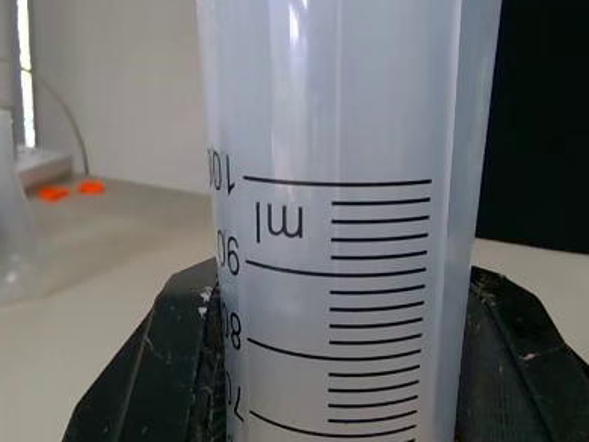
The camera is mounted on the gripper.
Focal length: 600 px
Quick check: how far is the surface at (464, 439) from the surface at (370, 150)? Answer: Approximately 44mm
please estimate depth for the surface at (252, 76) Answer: Approximately 69mm
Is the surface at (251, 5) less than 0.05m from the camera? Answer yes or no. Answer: No
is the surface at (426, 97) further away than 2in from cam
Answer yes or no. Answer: Yes
